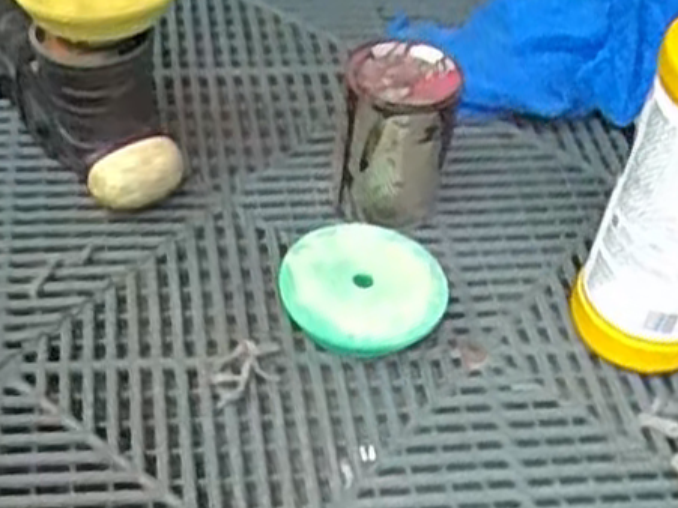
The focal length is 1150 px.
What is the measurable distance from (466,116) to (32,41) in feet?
0.994

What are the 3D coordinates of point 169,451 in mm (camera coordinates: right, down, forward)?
(-92, 107, 618)

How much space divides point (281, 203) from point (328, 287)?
0.358ft

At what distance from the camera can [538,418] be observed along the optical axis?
2.153 ft

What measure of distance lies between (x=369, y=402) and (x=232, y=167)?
0.690ft

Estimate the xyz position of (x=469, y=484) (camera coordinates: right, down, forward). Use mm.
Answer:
(70, 124, 619)

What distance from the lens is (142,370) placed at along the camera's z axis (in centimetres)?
65.4

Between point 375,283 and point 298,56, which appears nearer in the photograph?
point 375,283

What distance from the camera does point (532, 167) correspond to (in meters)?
0.816

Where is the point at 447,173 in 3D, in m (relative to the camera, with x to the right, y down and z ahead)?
(0.074, -0.055, 0.793)

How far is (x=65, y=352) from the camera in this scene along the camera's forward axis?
2.151 ft

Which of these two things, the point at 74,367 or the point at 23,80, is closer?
the point at 74,367

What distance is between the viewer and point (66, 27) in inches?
26.42

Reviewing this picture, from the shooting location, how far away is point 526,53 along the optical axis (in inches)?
33.82

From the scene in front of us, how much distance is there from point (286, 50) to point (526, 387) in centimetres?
35.9

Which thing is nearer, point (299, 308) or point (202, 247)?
point (299, 308)

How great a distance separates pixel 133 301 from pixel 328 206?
0.467 ft

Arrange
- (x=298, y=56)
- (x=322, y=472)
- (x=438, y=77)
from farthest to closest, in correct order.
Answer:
(x=298, y=56), (x=438, y=77), (x=322, y=472)

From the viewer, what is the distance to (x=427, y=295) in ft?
2.256

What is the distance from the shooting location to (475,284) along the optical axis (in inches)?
28.51

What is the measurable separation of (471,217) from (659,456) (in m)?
0.210

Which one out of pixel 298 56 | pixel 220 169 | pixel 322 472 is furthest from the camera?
pixel 298 56

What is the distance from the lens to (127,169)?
70.9 cm
